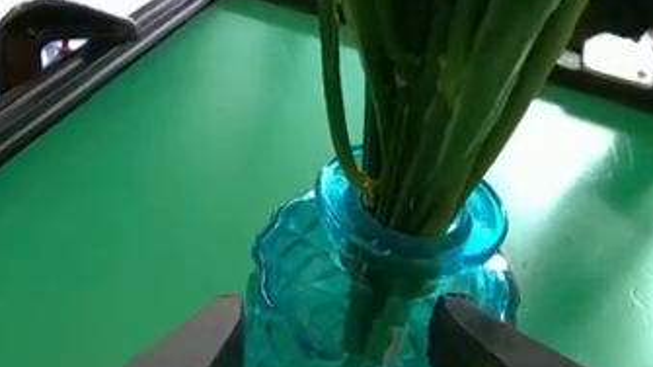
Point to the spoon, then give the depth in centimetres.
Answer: not found
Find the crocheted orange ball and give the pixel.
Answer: not in the image
